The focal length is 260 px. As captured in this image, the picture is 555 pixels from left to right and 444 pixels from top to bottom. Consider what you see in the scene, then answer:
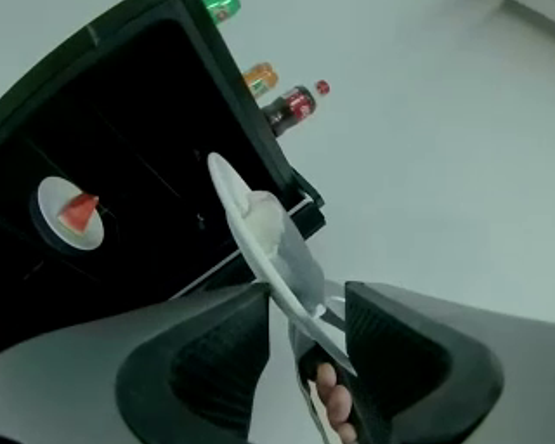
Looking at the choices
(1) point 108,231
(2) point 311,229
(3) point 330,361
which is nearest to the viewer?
(3) point 330,361

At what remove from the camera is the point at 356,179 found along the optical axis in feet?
2.67

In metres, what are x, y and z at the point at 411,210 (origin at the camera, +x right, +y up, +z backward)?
(0.410, 0.022, -0.749)

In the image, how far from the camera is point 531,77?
0.74 m

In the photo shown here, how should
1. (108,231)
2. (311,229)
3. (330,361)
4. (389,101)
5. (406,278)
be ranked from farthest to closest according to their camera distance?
1. (389,101)
2. (406,278)
3. (108,231)
4. (311,229)
5. (330,361)

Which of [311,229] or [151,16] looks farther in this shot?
[311,229]

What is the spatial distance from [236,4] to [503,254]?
972mm

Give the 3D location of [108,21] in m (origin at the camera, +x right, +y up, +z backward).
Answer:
(-0.160, 0.170, -0.171)

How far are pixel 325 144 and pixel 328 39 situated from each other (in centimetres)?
36.9

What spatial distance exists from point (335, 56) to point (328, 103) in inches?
7.11

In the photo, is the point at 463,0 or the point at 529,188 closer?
the point at 529,188

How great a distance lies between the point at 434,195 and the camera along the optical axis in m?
0.74

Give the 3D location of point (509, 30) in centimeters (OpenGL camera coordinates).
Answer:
(121.8, 93.6, -82.1)

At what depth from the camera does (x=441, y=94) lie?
0.82m

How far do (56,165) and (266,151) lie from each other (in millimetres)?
443

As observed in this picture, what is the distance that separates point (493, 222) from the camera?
0.68 metres

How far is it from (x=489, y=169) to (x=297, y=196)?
748 mm

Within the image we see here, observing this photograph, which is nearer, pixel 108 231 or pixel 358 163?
pixel 108 231

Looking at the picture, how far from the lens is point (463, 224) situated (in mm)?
700

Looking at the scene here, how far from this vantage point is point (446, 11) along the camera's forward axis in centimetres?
87.3

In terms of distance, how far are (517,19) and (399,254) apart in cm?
153.7

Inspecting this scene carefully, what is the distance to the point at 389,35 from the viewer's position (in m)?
0.83

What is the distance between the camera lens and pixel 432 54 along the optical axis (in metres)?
0.88
